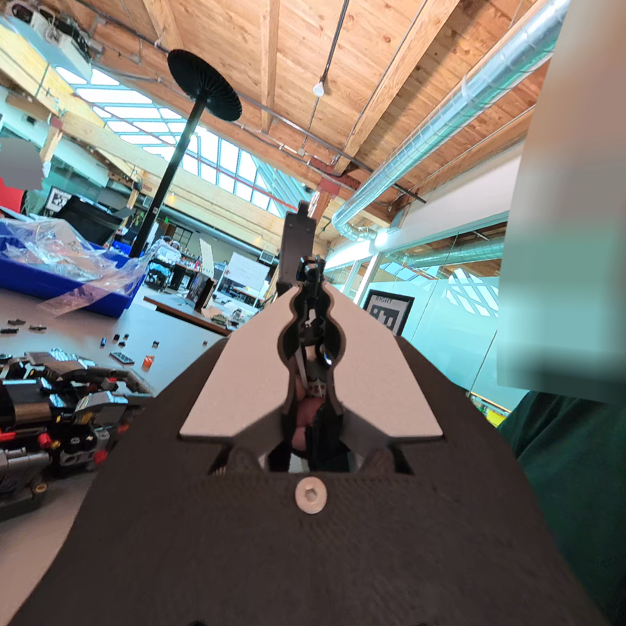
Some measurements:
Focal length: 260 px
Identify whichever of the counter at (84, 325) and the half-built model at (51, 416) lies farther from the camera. The counter.
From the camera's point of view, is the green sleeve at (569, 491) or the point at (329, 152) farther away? The point at (329, 152).
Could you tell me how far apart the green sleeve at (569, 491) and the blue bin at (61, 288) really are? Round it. 0.7 m.
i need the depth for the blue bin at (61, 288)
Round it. 0.5 m.
